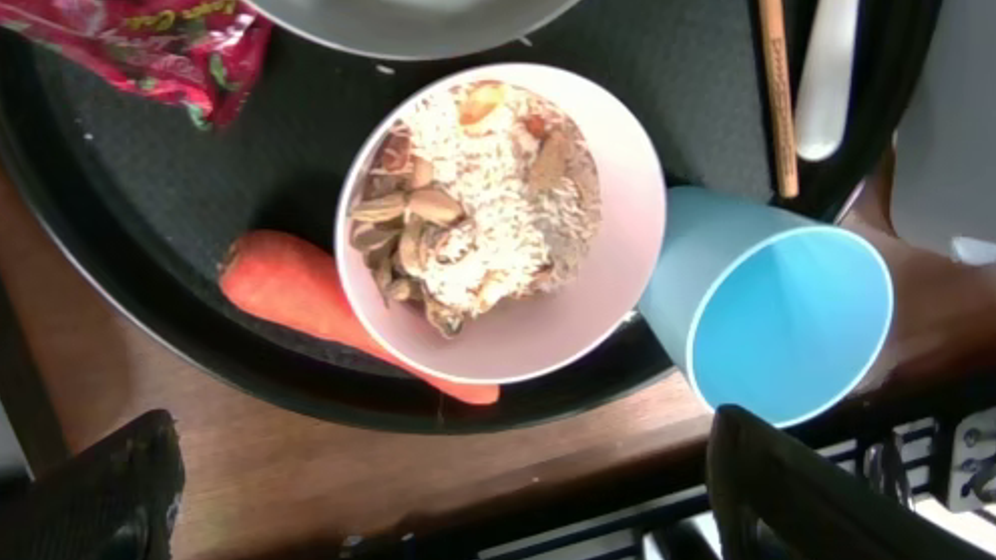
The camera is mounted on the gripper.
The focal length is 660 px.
Prompt: To approach the blue cup at column 766, row 306 from the side away from the carrot at column 280, row 280, do I come in from the right or left, in the camera view?
(1) left
(2) right
Response: (2)

Prompt: Cutting the photo along a vertical line between the blue cup at column 766, row 306 and the carrot at column 280, row 280, which half, right or left, would the carrot at column 280, row 280 end up in?
(1) right
(2) left
Response: (2)

